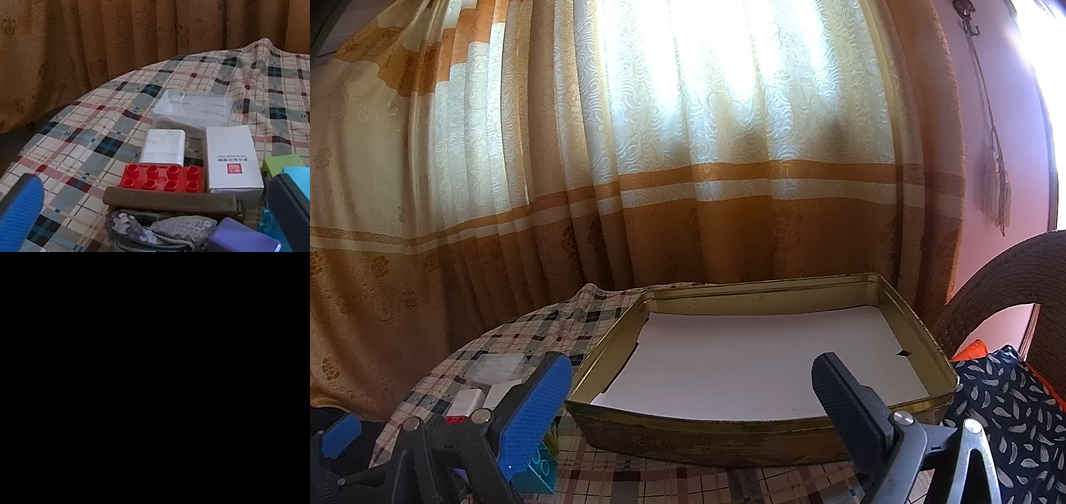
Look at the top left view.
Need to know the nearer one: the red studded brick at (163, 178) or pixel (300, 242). Pixel (300, 242).
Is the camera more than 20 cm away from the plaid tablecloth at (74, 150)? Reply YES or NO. YES.
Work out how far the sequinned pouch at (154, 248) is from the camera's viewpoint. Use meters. 0.144 m.
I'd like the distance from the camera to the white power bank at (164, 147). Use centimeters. 23.2 cm.
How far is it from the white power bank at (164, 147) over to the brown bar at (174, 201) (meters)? 0.064 m.
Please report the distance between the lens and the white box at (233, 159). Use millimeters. 206 mm.
